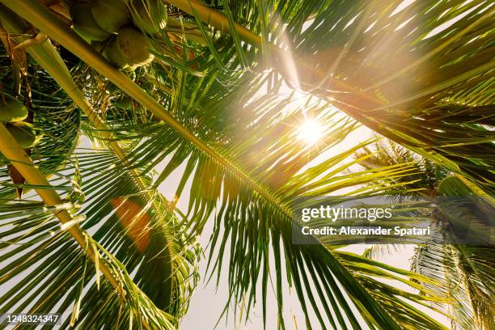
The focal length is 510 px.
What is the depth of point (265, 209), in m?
3.29
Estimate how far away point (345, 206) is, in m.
3.18
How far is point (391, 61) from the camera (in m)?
2.03
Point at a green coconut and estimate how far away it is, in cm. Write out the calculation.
Pixel: (133, 47)
Edges: (120, 29), (146, 63)
Apparent span = sqrt((146 - 120)^2 + (63 - 29)^2) = 43 px
Real span: about 21.0 cm
Depth = focal length * real span / apparent span = 510 * 21.0 / 43 = 249.1 cm
